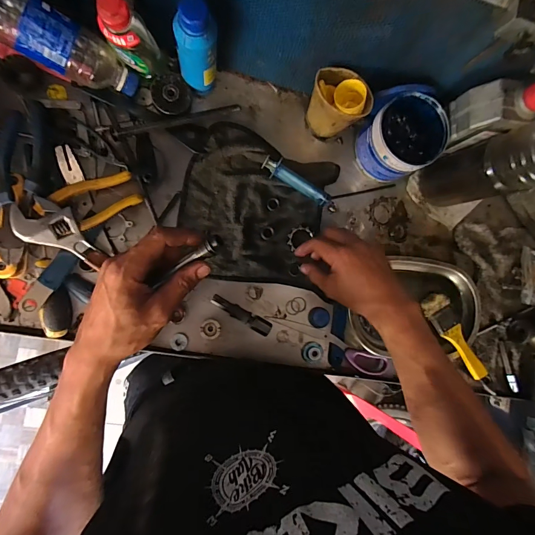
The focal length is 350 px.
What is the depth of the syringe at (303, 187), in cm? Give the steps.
Edges: (264, 160), (334, 212)
Actual size ≈ 13.1 cm
Size in pixels = √((334 - 264)² + (212 - 160)²) = 87 px
Distance from the camera = focal length × actual size / size in pixels = 350 × 13.1 / 87 = 52.7 cm
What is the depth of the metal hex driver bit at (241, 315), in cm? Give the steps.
Edges: (212, 297), (270, 331)
Actual size ≈ 9.8 cm
Size in pixels = √((270 - 212)² + (331 - 297)²) = 67 px
Distance from the camera = focal length × actual size / size in pixels = 350 × 9.8 / 67 = 51.2 cm
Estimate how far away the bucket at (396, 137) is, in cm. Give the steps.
Edges: (439, 102), (366, 175)
Actual size ≈ 15.4 cm
Size in pixels = √((439 - 366)² + (175 - 102)²) = 103 px
Distance from the camera = focal length × actual size / size in pixels = 350 × 15.4 / 103 = 52.3 cm
